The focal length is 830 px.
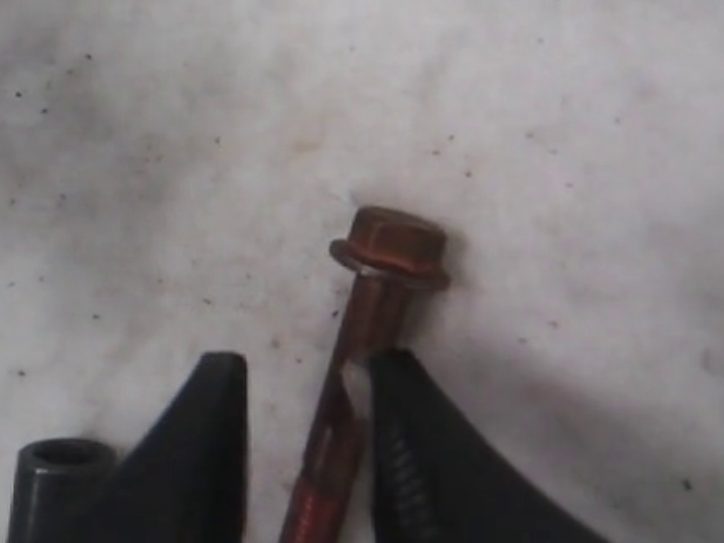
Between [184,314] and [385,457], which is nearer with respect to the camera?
[385,457]

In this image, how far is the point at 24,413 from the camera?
0.544ft

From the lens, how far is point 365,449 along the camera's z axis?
0.143 m

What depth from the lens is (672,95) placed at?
13.0 cm

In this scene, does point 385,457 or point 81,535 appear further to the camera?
point 385,457

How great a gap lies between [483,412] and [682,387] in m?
0.030

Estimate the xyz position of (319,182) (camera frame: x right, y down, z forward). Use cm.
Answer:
(-0.7, -1.6, 14.6)

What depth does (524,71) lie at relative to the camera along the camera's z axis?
135mm

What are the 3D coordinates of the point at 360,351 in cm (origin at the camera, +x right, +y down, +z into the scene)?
(0.0, 1.3, 13.5)

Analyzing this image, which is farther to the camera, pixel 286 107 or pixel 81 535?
pixel 286 107

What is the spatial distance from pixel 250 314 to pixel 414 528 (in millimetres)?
68

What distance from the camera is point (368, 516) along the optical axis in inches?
5.78

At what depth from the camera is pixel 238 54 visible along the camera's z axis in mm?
149

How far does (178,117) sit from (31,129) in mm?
33

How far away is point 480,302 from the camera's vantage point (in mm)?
140

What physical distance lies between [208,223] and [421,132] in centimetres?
4.3

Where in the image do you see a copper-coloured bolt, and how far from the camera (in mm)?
(353, 405), 137 mm

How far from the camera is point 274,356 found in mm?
151
